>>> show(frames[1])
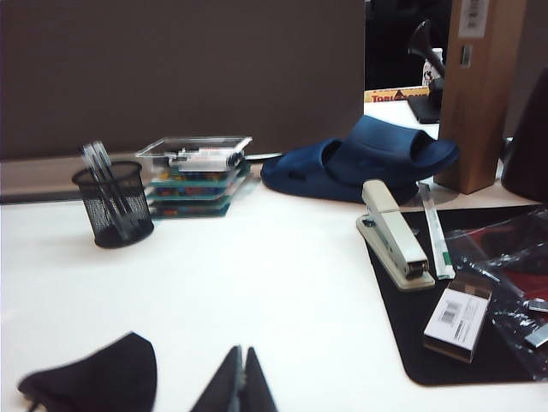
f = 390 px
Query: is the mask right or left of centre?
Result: left
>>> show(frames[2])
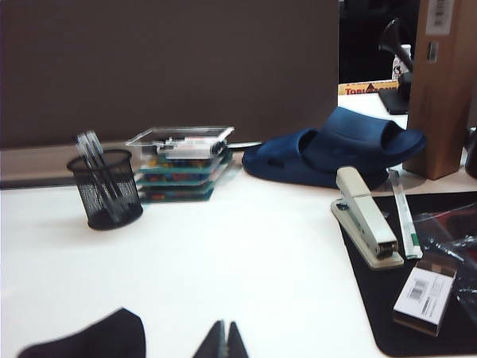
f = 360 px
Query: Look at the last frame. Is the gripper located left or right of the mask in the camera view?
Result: right
